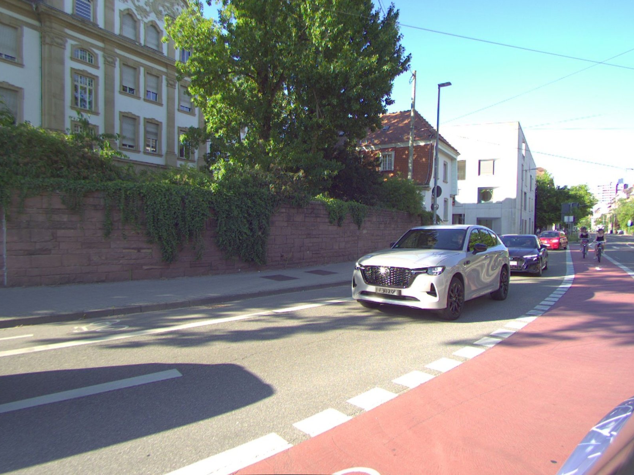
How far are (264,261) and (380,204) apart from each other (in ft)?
34.9

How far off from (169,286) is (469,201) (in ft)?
154

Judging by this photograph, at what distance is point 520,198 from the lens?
48.6 meters

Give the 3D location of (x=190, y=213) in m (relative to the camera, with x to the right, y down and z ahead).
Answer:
(-3.60, -0.64, 10.94)

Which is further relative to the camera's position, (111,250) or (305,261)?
(305,261)

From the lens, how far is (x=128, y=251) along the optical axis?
32.8 feet

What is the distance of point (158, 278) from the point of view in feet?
33.5

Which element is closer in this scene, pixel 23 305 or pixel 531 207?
pixel 23 305

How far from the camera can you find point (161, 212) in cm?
1027

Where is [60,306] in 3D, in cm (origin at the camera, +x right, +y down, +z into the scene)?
(-475, 124, 697)

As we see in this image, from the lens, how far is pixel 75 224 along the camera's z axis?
922 cm

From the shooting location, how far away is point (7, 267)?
8495 millimetres

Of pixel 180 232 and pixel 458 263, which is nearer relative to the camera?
pixel 458 263

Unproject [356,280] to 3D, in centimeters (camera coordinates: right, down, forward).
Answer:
(77, 81, 777)

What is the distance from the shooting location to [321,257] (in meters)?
15.5

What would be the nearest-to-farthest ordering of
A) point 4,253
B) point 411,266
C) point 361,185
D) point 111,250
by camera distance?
point 411,266, point 4,253, point 111,250, point 361,185

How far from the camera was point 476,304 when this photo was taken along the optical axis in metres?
8.38

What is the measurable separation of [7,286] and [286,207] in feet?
27.0

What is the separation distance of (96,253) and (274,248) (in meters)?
5.66

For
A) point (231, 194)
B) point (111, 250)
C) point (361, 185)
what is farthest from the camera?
point (361, 185)

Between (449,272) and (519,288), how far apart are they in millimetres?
5106

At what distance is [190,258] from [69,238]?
3.11 metres

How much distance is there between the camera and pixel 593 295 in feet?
31.8
